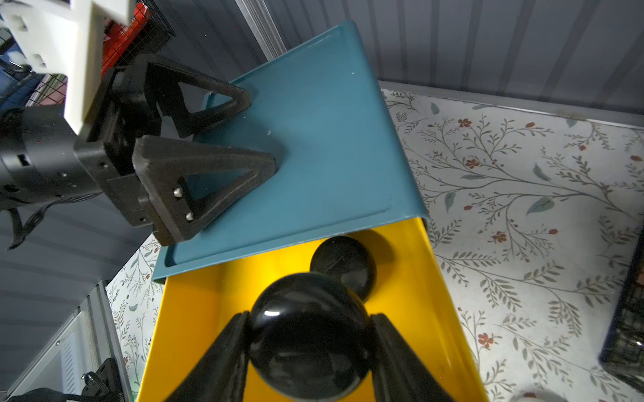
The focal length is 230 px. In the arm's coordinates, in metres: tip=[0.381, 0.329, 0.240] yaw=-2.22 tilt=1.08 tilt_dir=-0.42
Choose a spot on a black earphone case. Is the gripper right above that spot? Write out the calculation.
Black earphone case: at (308, 348)
Spot straight below the gripper: (313, 325)
Gap right in the image ≈ 0.003 m
Gap up in the image ≈ -0.008 m
Image right, in the arm's axes = (cos(yaw), sin(yaw)) = (cos(-2.22), sin(-2.22)) = (-0.605, -0.797)
Image up, in the arm's axes = (-sin(yaw), cos(yaw)) = (0.797, -0.605)
Move = gap right · image right + gap up · image up = 0.003 · (-0.605, -0.797) + (-0.008) · (0.797, -0.605) = (-0.008, 0.002) m
Target = tip + move = (0.381, 0.329) + (-0.008, 0.002) = (0.373, 0.331) m
Distance to move = √((-0.008)² + 0.002²) = 0.008 m
Lined up (within 0.02 m)? 0.008 < 0.02, so yes
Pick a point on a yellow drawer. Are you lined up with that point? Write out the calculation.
Yellow drawer: at (195, 313)
Spot straight below the gripper: (313, 325)
Gap right in the image ≈ -0.123 m
Gap up in the image ≈ 0.015 m
Image right, in the arm's axes = (cos(yaw), sin(yaw)) = (cos(-2.22), sin(-2.22)) = (-0.605, -0.797)
Image up, in the arm's axes = (-sin(yaw), cos(yaw)) = (0.797, -0.605)
Move = gap right · image right + gap up · image up = -0.123 · (-0.605, -0.797) + 0.015 · (0.797, -0.605) = (0.086, 0.089) m
Target = tip + move = (0.381, 0.329) + (0.086, 0.089) = (0.467, 0.418) m
Distance to move = √(0.086² + 0.089²) = 0.124 m
Lined up (within 0.02 m)? 0.124 ≥ 0.02, so no
